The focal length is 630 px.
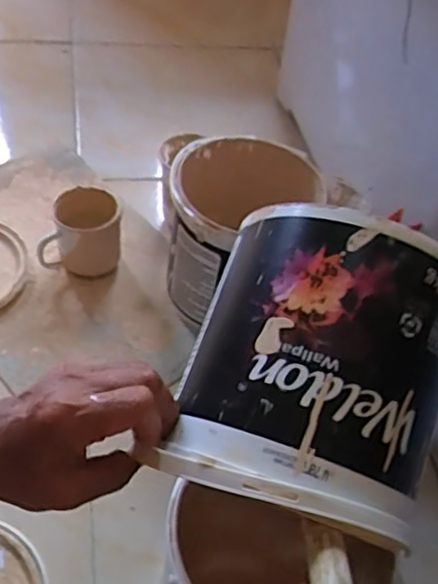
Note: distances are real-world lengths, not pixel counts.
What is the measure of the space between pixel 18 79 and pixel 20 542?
2.801 ft

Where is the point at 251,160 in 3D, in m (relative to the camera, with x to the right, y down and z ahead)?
(0.040, -0.164, 0.808)

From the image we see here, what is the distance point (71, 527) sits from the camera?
2.127 feet

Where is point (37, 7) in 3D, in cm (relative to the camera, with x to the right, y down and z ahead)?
(-36.3, -56.5, 128.8)

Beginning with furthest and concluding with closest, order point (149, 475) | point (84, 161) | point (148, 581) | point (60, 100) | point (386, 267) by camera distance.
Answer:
point (60, 100)
point (84, 161)
point (149, 475)
point (148, 581)
point (386, 267)

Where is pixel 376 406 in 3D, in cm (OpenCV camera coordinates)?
(9.2, 6.8, 36.7)

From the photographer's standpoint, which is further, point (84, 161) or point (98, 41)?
point (98, 41)

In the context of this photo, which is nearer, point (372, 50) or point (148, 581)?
point (148, 581)

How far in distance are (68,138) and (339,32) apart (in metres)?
0.45

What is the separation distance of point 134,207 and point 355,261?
635mm

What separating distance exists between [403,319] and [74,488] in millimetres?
225

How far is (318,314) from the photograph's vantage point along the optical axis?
0.38 metres

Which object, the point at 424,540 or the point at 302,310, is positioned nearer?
the point at 302,310

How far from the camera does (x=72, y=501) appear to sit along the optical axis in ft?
1.24

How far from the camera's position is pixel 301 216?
16.26 inches

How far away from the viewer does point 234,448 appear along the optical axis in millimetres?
359

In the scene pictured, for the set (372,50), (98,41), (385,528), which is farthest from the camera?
(98,41)

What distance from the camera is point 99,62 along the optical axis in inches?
47.08

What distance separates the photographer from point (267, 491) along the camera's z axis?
340mm

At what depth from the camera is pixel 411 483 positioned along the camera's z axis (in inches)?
14.86

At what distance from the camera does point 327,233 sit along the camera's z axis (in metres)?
0.40

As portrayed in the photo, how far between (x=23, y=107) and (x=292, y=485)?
978 mm

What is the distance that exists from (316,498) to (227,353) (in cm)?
10.7
